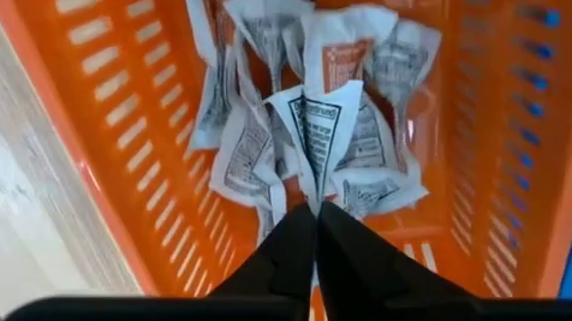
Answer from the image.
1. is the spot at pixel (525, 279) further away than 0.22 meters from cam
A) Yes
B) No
B) No
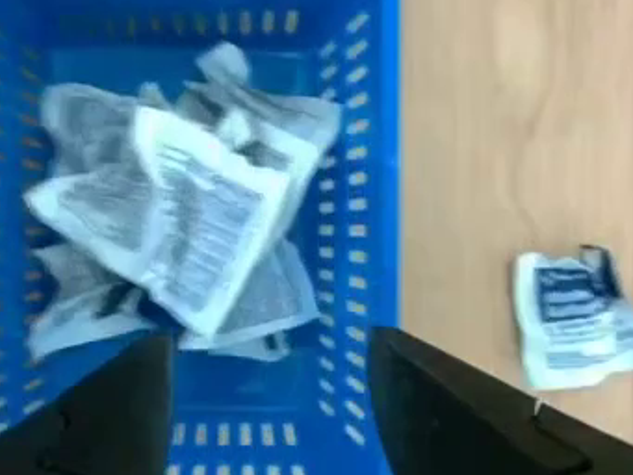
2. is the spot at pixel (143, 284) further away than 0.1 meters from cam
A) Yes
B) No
A) Yes
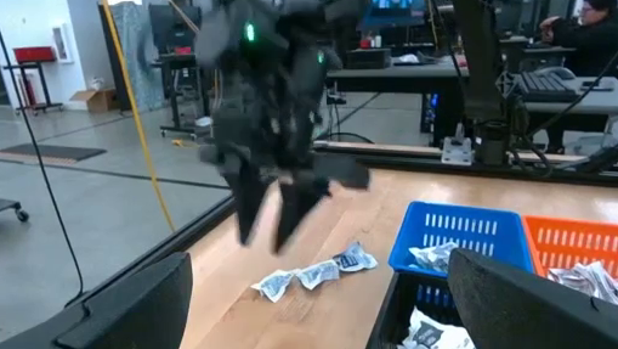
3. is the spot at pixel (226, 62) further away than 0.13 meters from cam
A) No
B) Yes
B) Yes
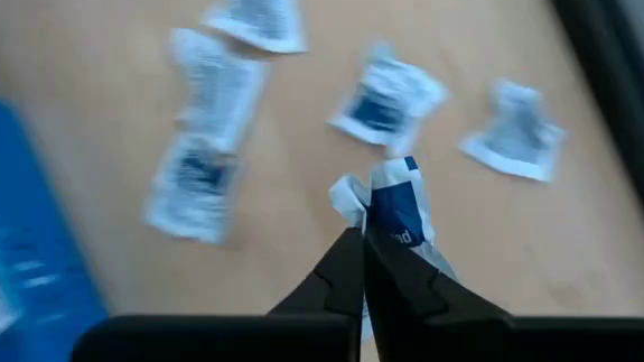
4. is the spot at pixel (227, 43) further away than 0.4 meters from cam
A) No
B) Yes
A) No
